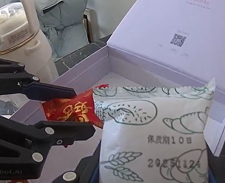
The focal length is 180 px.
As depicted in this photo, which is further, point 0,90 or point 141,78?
point 141,78

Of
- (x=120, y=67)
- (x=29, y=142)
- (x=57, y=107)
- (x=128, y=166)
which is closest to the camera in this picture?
(x=128, y=166)

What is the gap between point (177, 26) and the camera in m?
0.254

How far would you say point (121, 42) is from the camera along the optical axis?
0.952 feet

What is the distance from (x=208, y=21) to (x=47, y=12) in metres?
0.694

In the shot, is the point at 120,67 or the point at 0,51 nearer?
the point at 0,51

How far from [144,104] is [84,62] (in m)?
0.203

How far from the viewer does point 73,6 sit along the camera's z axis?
0.774 meters

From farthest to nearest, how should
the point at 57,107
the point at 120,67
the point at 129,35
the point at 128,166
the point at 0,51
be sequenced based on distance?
the point at 120,67 > the point at 129,35 > the point at 0,51 > the point at 57,107 > the point at 128,166

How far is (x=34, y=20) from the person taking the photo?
0.688ft

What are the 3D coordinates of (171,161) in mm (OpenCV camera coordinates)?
(25, 31, 74)

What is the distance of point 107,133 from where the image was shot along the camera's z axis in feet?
0.309

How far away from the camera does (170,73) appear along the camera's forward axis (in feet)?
0.803

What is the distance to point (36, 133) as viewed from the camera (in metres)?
0.117

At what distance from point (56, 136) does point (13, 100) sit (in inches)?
6.50

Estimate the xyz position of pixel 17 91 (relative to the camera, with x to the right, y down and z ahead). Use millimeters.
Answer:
(-96, 0, 164)

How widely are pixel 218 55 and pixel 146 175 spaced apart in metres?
0.208

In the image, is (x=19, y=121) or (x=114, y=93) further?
(x=19, y=121)

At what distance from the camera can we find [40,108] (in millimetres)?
246

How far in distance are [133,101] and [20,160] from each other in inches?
2.97

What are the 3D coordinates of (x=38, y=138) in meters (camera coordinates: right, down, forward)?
(-0.052, 0.031, 0.115)

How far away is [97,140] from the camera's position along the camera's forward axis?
23.9cm

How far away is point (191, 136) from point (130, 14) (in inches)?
10.82
